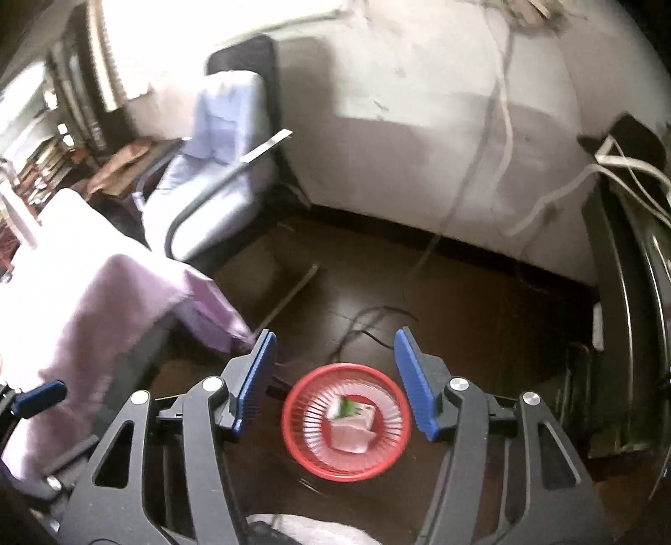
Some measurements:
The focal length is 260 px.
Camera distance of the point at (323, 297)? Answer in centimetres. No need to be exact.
about 101 cm

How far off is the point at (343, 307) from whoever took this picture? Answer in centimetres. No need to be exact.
about 97 cm

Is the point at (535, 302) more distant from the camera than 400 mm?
yes

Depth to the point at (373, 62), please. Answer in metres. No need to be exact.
about 0.54 m

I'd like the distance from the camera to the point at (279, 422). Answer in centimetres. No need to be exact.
about 74 cm

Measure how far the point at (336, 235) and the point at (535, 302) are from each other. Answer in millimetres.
about 953 mm

